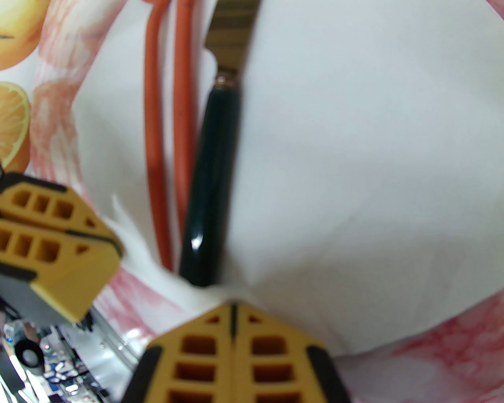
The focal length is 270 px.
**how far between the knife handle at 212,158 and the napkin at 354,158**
They're about 1.6 in apart.

